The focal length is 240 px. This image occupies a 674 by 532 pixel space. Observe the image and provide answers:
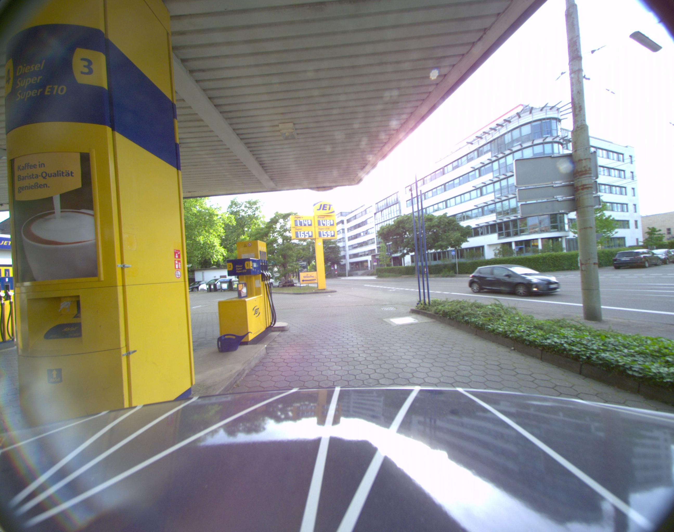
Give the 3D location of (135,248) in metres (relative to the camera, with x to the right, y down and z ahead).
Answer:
(-1.85, -0.18, 2.16)

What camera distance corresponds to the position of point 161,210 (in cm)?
253

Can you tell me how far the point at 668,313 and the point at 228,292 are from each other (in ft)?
93.9

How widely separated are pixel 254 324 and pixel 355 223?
74626mm

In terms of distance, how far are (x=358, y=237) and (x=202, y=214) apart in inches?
1873

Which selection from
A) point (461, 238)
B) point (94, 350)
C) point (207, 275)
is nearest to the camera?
point (94, 350)

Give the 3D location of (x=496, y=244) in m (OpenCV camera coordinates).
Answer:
(24.33, -3.72, 36.51)

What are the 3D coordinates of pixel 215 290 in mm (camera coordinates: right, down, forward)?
(-14193, 2515, 27348)

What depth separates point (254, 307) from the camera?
517 cm

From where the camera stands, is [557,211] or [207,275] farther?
[207,275]

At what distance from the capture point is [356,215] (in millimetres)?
76629

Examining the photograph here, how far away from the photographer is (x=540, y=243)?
102ft

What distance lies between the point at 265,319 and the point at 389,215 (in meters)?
57.4

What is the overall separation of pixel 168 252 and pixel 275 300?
14.7 m

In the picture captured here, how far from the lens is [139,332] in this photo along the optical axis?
215 centimetres

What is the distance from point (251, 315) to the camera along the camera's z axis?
16.1 feet

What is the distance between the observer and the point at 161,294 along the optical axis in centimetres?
243

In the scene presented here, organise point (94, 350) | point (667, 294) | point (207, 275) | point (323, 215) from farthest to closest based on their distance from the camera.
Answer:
point (207, 275) → point (323, 215) → point (667, 294) → point (94, 350)

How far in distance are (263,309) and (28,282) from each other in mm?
4103

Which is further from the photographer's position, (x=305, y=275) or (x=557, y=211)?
(x=305, y=275)

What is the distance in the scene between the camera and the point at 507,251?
102ft

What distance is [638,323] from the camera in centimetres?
637

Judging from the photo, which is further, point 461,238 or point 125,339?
point 461,238
